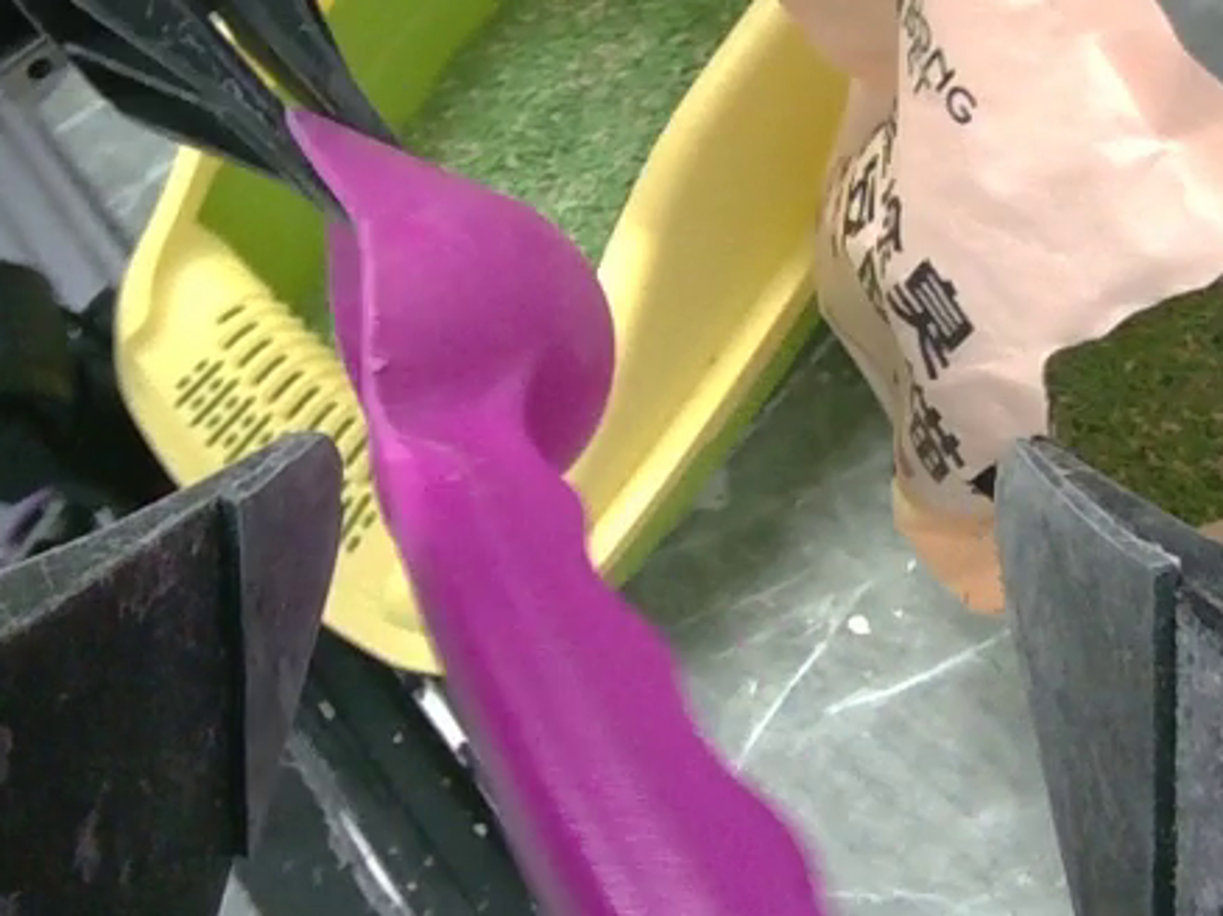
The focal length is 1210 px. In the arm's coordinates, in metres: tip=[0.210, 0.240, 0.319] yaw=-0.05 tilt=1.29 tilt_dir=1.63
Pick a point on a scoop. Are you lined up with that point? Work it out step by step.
Scoop: pixel (557, 626)
Where the gripper would land if it went straight down: (1024, 686)
Gap right in the picture ≈ -0.026 m
Gap up in the picture ≈ -0.016 m (measured in the arm's xy plane; from this camera angle, the point appears above the landing spot)
Picture right, in the arm's axes = (cos(yaw), sin(yaw)) = (cos(-0.05), sin(-0.05)) = (0.999, -0.050)
Picture up, in the arm's axes = (-sin(yaw), cos(yaw)) = (0.050, 0.999)
Move = gap right × picture right + gap up × picture up = -0.026 × (0.999, -0.050) + (-0.016) × (0.050, 0.999) = (-0.027, -0.015) m
Goal = tip + move = (0.210, 0.240) + (-0.027, -0.015) = (0.183, 0.225) m
Distance to move = √((-0.027)² + (-0.015)²) = 0.031 m
Lined up (within 0.02 m)? 0.031 ≥ 0.02, so no
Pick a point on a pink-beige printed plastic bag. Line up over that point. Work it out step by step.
Pink-beige printed plastic bag: pixel (1051, 194)
Where the gripper would land if it went straight down: (1024, 686)
Gap right in the picture ≈ 0.045 m
Gap up in the picture ≈ 0.064 m
Picture right, in the arm's axes = (cos(yaw), sin(yaw)) = (cos(-0.05), sin(-0.05)) = (0.999, -0.050)
Picture up, in the arm's axes = (-sin(yaw), cos(yaw)) = (0.050, 0.999)
Move = gap right × picture right + gap up × picture up = 0.045 × (0.999, -0.050) + 0.064 × (0.050, 0.999) = (0.048, 0.062) m
Goal = tip + move = (0.210, 0.240) + (0.048, 0.062) = (0.258, 0.302) m
Distance to move = √(0.048² + 0.062²) = 0.078 m
Lined up before moving (within 0.02 m)? 0.078 ≥ 0.02, so no
